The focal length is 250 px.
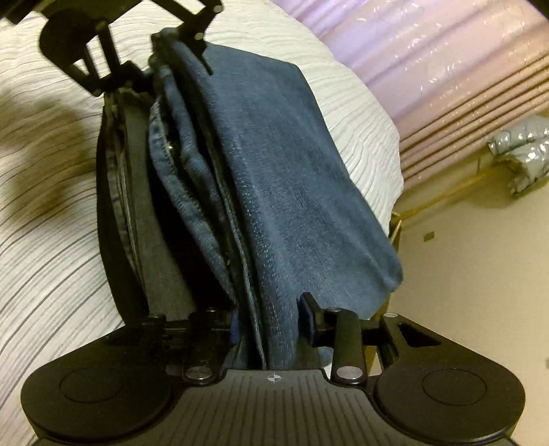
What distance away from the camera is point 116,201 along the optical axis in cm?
15.2

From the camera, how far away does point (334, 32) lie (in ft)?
3.712

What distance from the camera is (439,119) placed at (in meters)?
1.166

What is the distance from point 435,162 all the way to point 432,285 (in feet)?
2.583

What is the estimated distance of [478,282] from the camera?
885 millimetres

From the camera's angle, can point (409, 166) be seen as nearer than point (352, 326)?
No

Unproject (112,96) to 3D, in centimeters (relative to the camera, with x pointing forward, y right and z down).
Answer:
(15.8, -13.2, -11.9)

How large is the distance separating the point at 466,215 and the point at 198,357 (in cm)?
173.6

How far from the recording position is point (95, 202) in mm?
169

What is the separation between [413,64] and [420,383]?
1672mm

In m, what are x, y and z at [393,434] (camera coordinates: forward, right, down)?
(0.035, 0.025, 0.040)

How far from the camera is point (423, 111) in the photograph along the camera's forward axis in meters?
1.204

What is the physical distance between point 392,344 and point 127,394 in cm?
7.5

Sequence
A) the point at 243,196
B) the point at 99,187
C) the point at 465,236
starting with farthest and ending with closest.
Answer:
the point at 465,236, the point at 99,187, the point at 243,196

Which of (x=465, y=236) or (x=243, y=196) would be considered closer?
(x=243, y=196)

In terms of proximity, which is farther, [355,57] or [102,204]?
[355,57]

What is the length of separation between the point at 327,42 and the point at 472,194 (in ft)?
4.477

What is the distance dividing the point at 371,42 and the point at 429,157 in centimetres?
81.8

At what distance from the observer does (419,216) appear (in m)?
1.647

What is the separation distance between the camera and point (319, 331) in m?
0.092

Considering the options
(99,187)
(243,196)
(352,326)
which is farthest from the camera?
(99,187)

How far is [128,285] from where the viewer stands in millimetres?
151

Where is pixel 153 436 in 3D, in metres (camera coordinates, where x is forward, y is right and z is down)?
(0.034, -0.023, 0.039)
